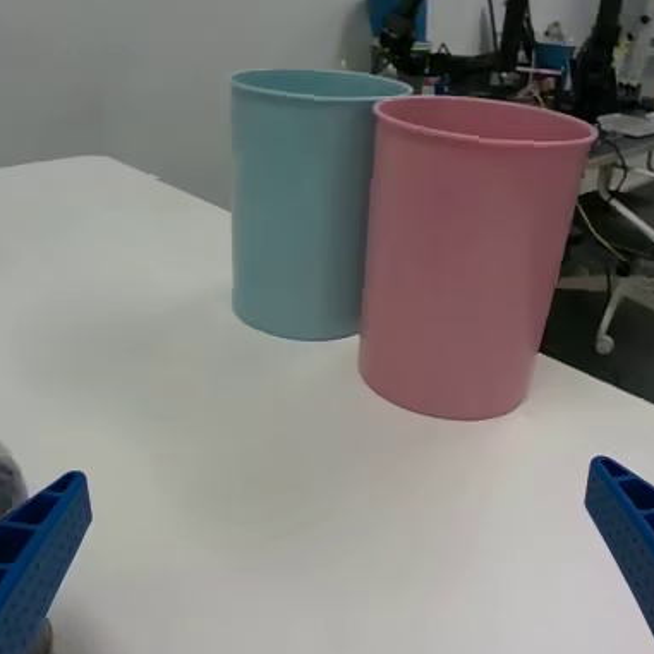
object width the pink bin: 14 cm
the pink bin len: 26 cm
